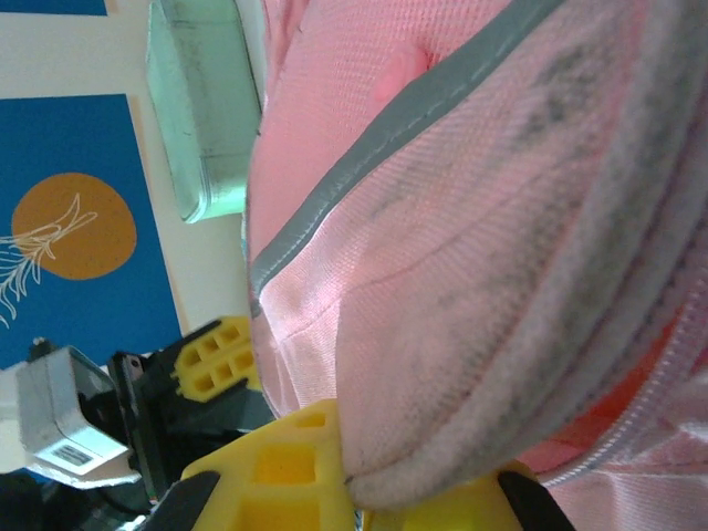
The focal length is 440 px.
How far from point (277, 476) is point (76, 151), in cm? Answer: 72.5 cm
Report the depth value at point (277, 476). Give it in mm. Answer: 72 mm
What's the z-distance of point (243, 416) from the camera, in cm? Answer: 23.4 cm
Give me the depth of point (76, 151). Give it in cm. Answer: 64.2 cm
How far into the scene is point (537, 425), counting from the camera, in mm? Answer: 61 mm
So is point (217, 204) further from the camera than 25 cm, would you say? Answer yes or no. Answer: yes
